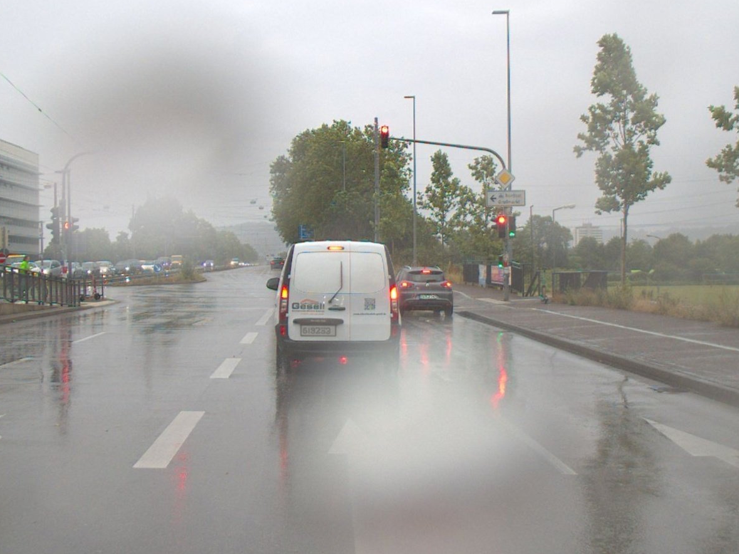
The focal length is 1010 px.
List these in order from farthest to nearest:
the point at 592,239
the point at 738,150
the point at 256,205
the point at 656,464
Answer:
the point at 592,239 → the point at 738,150 → the point at 256,205 → the point at 656,464

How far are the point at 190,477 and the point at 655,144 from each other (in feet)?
96.0

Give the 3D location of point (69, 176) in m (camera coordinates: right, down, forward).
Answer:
(-10.56, -3.37, 35.55)

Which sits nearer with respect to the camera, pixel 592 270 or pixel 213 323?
pixel 213 323

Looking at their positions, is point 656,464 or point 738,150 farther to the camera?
point 738,150

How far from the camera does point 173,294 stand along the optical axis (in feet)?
211

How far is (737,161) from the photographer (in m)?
22.0

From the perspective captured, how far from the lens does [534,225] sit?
39716 millimetres

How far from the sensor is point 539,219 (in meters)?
39.6

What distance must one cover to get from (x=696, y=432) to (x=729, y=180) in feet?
47.1

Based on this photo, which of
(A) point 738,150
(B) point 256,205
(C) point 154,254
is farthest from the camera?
(C) point 154,254

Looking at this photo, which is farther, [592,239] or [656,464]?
[592,239]

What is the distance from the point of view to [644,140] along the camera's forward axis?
33.8 m

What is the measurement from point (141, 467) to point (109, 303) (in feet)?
106

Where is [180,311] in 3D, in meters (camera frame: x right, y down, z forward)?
(-12.05, 2.11, 64.30)

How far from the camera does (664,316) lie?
24.2 meters

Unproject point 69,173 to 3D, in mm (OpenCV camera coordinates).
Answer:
(-10563, -3455, 35504)

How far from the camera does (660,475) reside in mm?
7499

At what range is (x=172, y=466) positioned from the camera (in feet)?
25.1

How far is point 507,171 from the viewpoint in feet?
130

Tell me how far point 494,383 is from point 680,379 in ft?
87.2

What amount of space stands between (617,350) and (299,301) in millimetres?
5871

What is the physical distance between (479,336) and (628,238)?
842 centimetres
